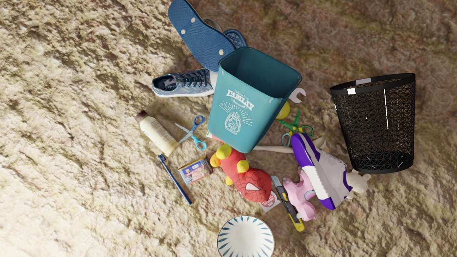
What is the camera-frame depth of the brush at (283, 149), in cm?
101.0
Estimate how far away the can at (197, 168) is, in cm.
103.6
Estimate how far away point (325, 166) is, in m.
0.899
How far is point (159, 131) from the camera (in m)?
1.004
